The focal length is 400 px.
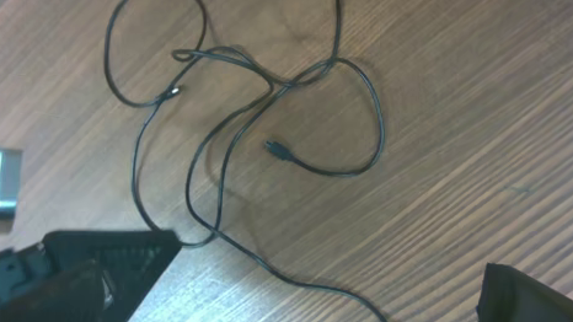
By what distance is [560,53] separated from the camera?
274mm

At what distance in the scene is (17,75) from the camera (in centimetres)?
47.9

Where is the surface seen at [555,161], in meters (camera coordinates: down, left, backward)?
(0.001, -0.186, -0.269)

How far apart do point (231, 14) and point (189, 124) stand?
0.373 feet

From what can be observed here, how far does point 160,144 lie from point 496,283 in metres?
0.349

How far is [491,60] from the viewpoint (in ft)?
0.952

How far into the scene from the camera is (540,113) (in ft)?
0.903

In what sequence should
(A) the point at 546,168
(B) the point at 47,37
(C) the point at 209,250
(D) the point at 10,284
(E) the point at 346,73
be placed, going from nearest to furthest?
(D) the point at 10,284 → (A) the point at 546,168 → (E) the point at 346,73 → (C) the point at 209,250 → (B) the point at 47,37

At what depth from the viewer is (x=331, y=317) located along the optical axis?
1.036ft

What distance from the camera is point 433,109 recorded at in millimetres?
302

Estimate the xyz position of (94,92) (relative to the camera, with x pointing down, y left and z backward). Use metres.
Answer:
(-0.074, 0.208, -0.432)

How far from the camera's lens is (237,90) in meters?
0.367

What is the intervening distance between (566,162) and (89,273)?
295mm

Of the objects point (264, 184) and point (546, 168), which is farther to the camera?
point (264, 184)

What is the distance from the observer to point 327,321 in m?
0.316

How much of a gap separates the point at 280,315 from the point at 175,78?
241 millimetres

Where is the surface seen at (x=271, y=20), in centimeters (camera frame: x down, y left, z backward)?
(-13.0, 1.4, -36.2)

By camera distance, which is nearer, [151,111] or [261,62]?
[261,62]

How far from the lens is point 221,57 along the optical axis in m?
0.374

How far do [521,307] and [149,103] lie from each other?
1.246ft

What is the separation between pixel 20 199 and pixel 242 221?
27.9 centimetres

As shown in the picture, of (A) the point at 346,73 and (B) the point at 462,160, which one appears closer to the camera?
(B) the point at 462,160

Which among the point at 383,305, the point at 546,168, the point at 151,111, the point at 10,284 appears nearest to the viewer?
the point at 10,284
